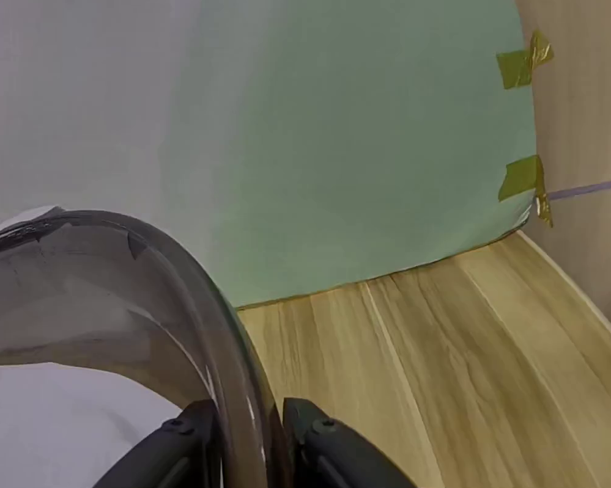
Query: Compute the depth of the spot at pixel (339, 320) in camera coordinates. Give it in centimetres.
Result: approximately 43.0 centimetres
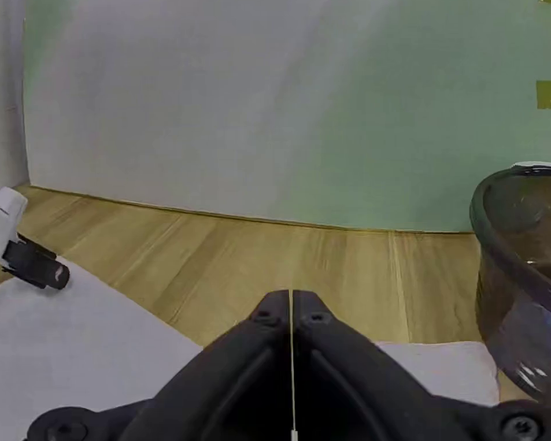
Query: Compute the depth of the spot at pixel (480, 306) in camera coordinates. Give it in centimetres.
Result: approximately 33.6 centimetres
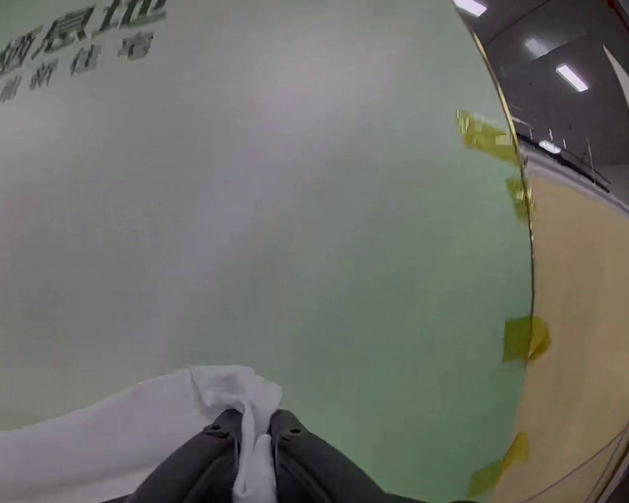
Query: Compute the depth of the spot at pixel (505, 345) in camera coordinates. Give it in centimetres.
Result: approximately 25.5 centimetres
